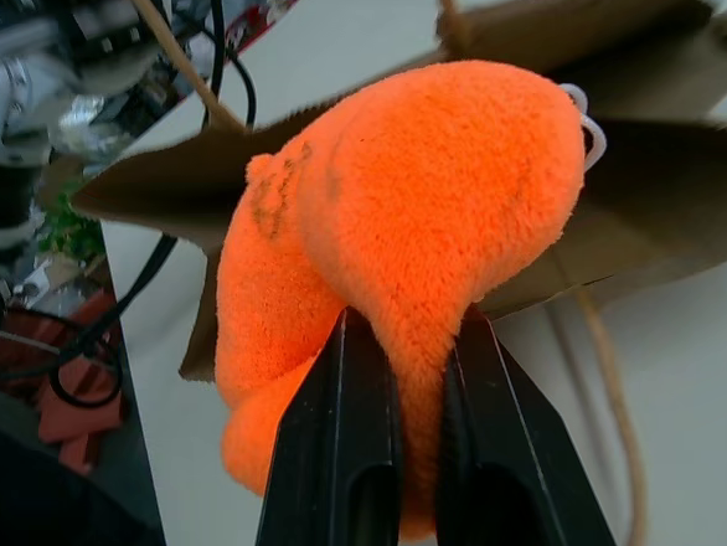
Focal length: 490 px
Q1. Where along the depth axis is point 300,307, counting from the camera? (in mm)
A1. 99 mm.

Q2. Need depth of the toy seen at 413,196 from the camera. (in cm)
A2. 7.0 cm.

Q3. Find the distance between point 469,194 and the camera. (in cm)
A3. 6.9 cm.

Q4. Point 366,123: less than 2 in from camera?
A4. No.

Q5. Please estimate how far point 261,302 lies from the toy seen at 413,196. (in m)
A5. 0.051 m.

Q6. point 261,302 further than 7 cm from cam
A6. Yes.

